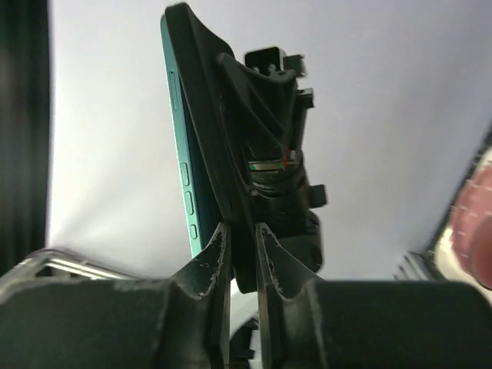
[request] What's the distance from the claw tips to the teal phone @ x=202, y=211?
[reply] 27 millimeters.
